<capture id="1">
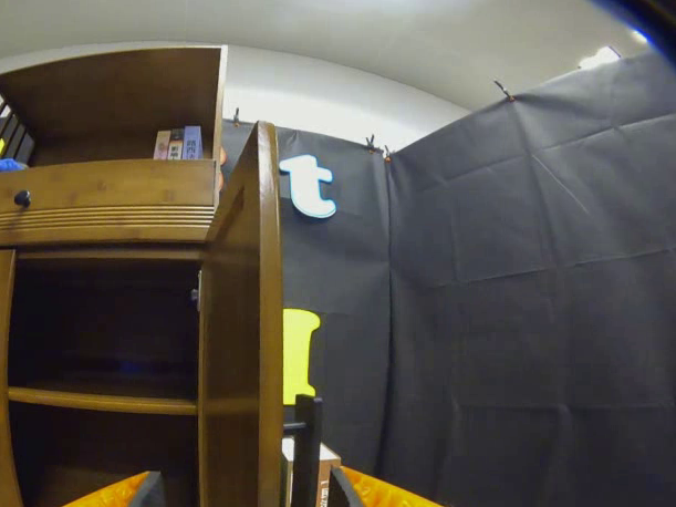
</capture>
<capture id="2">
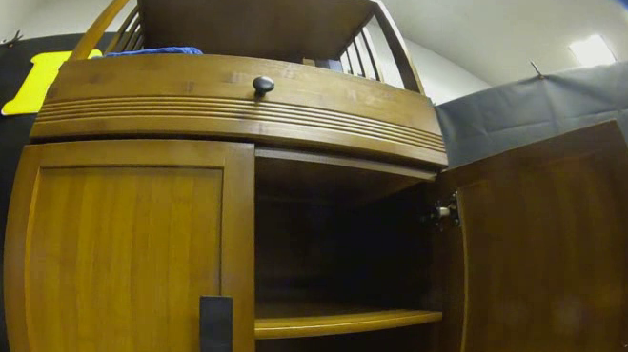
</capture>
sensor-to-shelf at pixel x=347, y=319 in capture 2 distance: 33.2 centimetres
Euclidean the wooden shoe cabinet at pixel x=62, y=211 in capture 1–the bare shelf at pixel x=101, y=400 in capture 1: 30.2 centimetres
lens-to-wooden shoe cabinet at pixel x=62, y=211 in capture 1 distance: 37.8 centimetres
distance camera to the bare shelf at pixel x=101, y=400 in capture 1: 34.1 centimetres
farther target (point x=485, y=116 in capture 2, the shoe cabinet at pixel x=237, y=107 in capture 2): point x=485, y=116 in capture 2
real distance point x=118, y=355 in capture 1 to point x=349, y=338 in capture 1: 69.5 centimetres
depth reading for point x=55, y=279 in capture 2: 20.2 centimetres
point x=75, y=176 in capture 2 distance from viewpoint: 25.0 centimetres
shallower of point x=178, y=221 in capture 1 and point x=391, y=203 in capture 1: point x=178, y=221 in capture 1
